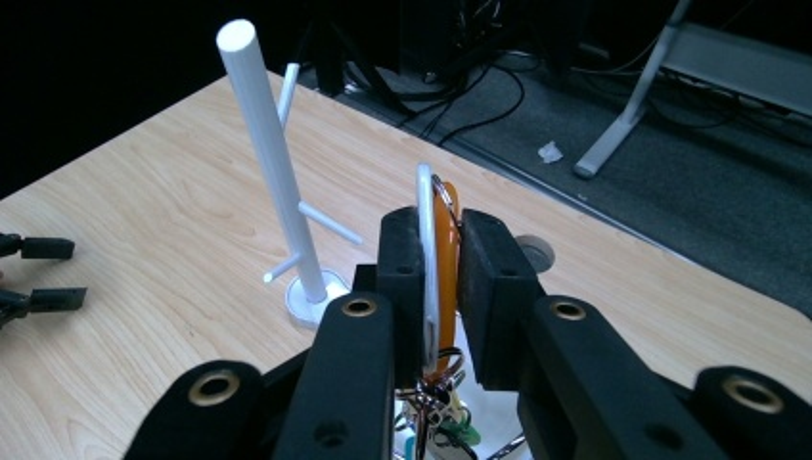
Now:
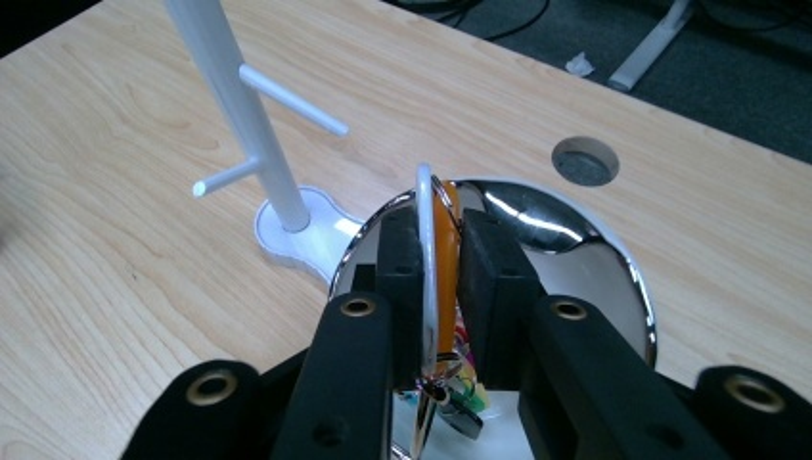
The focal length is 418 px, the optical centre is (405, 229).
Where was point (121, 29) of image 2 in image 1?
[177, 135]
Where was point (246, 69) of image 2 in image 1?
[302, 204]
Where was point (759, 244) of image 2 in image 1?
[649, 318]
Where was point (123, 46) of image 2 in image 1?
[179, 149]
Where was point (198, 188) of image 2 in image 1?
[267, 277]
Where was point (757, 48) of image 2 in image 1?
[700, 143]
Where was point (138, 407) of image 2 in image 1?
hidden
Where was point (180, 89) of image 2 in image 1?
[225, 186]
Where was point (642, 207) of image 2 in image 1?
[569, 290]
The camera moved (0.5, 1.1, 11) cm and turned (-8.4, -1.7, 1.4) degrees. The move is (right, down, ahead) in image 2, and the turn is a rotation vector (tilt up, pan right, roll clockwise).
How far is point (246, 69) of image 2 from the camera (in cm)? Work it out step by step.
Same point in image 1: (302, 204)
Lens distortion: small
With the camera's turn undone = (302, 204) rotated by (8.4, 1.7, -1.4) degrees = (312, 144)
Shift in y = 144 - 69 = 75 px
Pixels from centre = 144 - 229 = -85 px
Depth = (focal length × move down - pixels from centre × move ahead) / shift = (418 × 1.1 - (-85) × 11) / 75 = (459.8 - (-935)) / 75 = 1394.8 / 75 = 18.6 cm
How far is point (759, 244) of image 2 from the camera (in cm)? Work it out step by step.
Same point in image 1: (649, 318)
Lens distortion: small
With the camera's turn undone = (649, 318) rotated by (8.4, 1.7, -1.4) degrees = (662, 250)
Shift in x = 662 - 759 = -97 px
Pixels from centre = 662 - 405 = 257 px
Depth = (focal length × move right - pixels from centre × move ahead) / shift = (418 × 0.5 - 257 × 11) / (-97) = (209 - 2827) / (-97) = -2618 / (-97) = 27.0 cm
